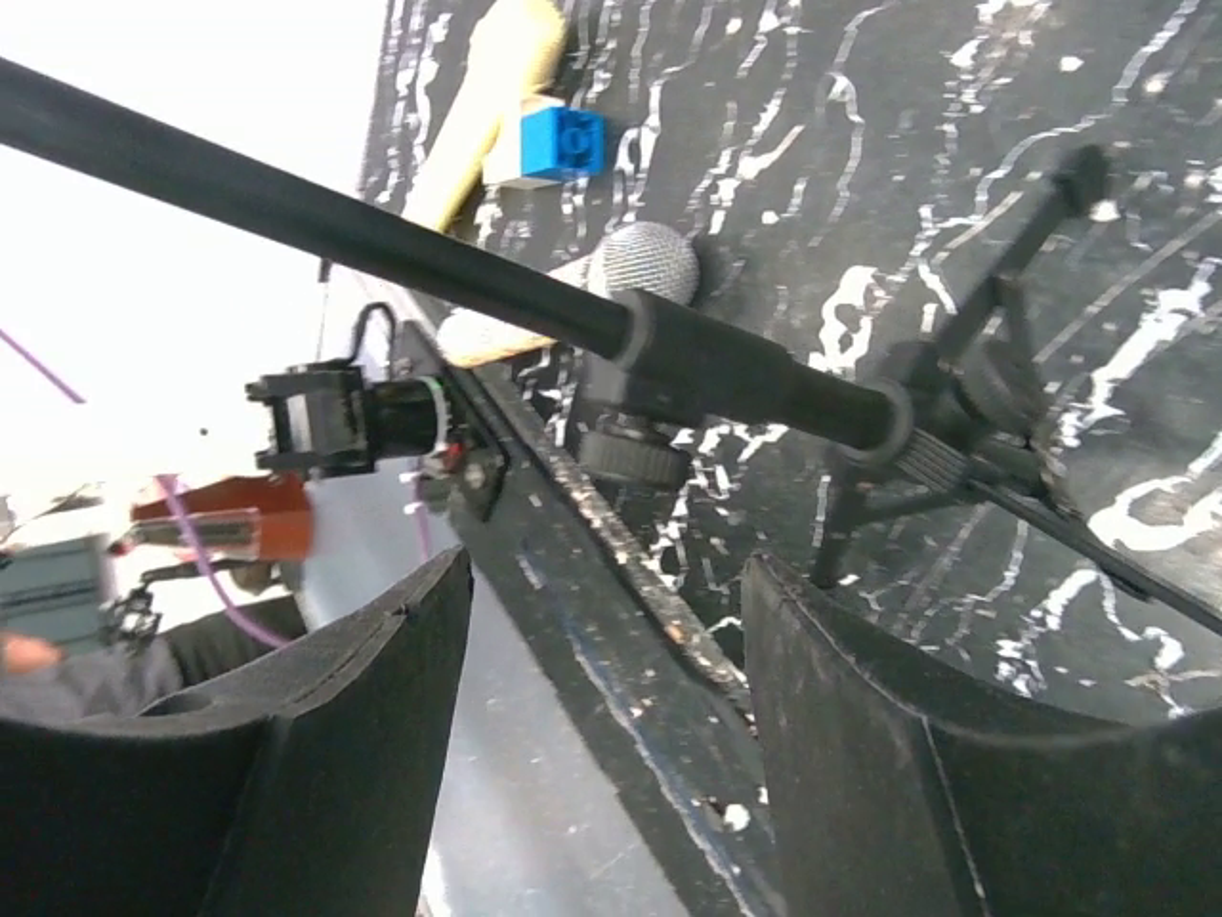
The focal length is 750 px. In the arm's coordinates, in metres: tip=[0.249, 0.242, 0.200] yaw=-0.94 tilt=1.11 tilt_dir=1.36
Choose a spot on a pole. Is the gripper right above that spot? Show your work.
Pole: at (480, 266)
Spot straight below the gripper: (1030, 482)
Error right in the picture ≈ 0.000 m
Error up in the picture ≈ 0.057 m
Picture right, in the arm's axes = (cos(yaw), sin(yaw)) = (cos(-0.94), sin(-0.94)) = (0.590, -0.808)
Picture up, in the arm's axes = (-sin(yaw), cos(yaw)) = (0.808, 0.590)
Move = error right × picture right + error up × picture up = 0.000 × (0.590, -0.808) + 0.057 × (0.808, 0.590) = (0.046, 0.034) m
Goal = tip + move = (0.249, 0.242) + (0.046, 0.034) = (0.295, 0.276) m
Length of the move = √(0.046² + 0.034²) = 0.057 m
Lined up (within 0.02 m)? 0.057 ≥ 0.02, so no
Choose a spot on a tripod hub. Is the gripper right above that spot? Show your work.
Tripod hub: at (955, 409)
Spot straight below the gripper: (1030, 482)
Error right in the picture ≈ 0.027 m (as if seen from straight overhead; perspective puts the point's pixel left of the landing spot)
Error up in the picture ≈ 0.031 m
Picture right, in the arm's axes = (cos(yaw), sin(yaw)) = (cos(-0.94), sin(-0.94)) = (0.590, -0.808)
Picture up, in the arm's axes = (-sin(yaw), cos(yaw)) = (0.808, 0.590)
Move = error right × picture right + error up × picture up = 0.027 × (0.590, -0.808) + 0.031 × (0.808, 0.590) = (0.041, -0.004) m
Goal = tip + move = (0.249, 0.242) + (0.041, -0.004) = (0.290, 0.238) m
Length of the move = √(0.041² + (-0.004)²) = 0.041 m
Lined up (within 0.02 m)? 0.041 ≥ 0.02, so no
